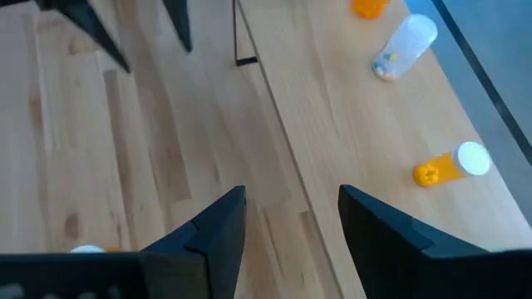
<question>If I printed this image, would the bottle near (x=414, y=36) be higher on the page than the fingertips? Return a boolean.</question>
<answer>True</answer>
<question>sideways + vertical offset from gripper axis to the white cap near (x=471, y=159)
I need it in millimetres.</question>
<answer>Right by 141 millimetres, down by 21 millimetres</answer>
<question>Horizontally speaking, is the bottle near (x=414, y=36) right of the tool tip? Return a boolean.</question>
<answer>True</answer>
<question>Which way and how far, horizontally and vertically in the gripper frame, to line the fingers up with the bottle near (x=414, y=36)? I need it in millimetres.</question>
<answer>Right by 119 millimetres, up by 68 millimetres</answer>
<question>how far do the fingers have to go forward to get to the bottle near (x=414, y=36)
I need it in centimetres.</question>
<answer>Around 16.6 centimetres</answer>
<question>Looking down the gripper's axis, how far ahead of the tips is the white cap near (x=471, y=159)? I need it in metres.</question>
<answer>Around 0.090 metres</answer>
